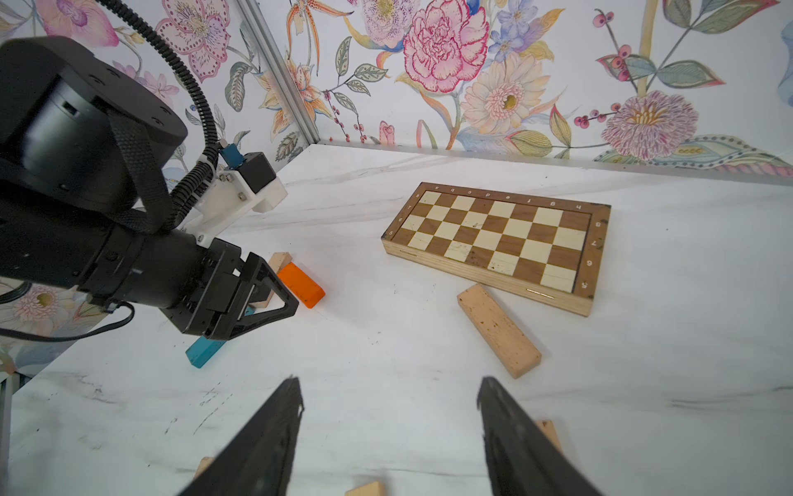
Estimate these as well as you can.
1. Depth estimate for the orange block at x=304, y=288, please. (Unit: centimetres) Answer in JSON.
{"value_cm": 38.6}
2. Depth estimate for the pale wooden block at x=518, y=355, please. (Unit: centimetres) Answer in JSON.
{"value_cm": 24.6}
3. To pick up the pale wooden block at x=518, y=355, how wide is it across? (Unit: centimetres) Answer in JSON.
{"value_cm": 3.1}
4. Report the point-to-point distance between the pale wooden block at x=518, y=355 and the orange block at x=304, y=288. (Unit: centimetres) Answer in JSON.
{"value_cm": 27.4}
